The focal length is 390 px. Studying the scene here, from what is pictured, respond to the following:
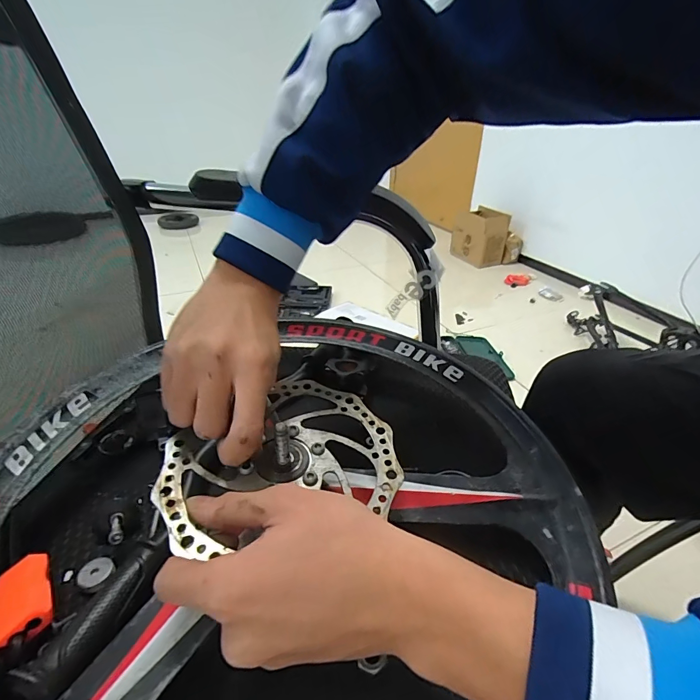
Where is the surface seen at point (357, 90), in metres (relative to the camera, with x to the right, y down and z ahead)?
(0.005, -0.185, 0.277)

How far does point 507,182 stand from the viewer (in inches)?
70.85

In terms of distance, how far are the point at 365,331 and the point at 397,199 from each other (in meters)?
0.141

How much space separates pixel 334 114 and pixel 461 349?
1.131 metres

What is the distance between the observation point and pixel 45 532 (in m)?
0.297

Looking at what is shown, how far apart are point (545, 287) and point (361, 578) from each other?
6.031ft

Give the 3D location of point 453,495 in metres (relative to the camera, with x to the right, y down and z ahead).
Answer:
(0.074, 0.103, 0.276)

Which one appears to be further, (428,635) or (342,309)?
(342,309)

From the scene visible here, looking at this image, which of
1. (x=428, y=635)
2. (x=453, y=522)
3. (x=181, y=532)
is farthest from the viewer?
(x=453, y=522)

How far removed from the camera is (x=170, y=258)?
6.737 ft

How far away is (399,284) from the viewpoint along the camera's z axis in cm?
202.7

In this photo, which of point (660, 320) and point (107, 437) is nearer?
point (107, 437)

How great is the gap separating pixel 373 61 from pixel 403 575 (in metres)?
0.315

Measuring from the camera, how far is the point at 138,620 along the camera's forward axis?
210 mm

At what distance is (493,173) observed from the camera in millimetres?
1870

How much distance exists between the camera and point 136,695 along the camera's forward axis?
187 millimetres

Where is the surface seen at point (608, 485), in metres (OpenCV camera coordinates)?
(0.256, 0.134, 0.385)

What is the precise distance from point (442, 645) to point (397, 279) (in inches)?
75.57

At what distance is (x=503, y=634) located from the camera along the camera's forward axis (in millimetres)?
147

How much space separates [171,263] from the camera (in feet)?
6.795

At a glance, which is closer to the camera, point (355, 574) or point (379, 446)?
point (355, 574)

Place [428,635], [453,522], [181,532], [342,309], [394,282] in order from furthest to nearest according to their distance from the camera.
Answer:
[394,282] → [342,309] → [453,522] → [181,532] → [428,635]

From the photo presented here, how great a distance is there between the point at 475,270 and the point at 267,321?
6.455 ft
